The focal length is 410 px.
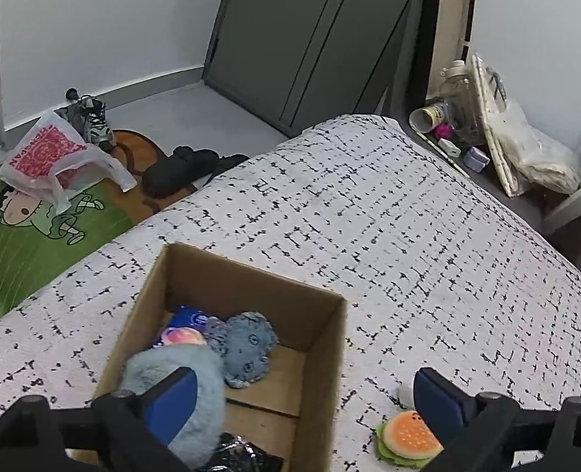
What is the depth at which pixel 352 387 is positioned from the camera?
36.7 cm

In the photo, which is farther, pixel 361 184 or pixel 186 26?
pixel 186 26

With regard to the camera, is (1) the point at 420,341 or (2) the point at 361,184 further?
(2) the point at 361,184

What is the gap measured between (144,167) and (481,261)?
0.965m

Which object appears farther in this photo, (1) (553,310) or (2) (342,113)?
(2) (342,113)

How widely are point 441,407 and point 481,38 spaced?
1188mm

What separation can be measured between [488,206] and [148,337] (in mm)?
615

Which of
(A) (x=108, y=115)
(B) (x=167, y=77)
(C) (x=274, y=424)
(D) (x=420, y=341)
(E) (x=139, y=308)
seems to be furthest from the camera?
(B) (x=167, y=77)

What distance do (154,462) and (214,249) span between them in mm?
369

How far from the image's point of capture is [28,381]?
26.5cm

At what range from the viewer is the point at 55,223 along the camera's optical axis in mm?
906

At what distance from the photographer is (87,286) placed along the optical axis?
1.130 ft

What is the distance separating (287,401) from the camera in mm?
328

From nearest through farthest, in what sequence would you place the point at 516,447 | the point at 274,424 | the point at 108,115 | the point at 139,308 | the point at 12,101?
1. the point at 516,447
2. the point at 139,308
3. the point at 274,424
4. the point at 12,101
5. the point at 108,115

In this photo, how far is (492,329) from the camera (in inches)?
18.33

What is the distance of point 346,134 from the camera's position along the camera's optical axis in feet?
2.260

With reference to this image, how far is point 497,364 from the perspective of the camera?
1.380 ft

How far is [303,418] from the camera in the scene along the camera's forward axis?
0.305m

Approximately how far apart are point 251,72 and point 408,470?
58.68 inches

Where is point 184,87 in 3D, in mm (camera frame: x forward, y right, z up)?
(1561, -437, 617)

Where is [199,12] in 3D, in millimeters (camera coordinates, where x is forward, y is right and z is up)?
(1369, -352, 864)

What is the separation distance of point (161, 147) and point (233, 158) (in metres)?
0.247

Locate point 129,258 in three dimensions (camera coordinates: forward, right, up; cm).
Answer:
(38.2, -16.0, -2.0)
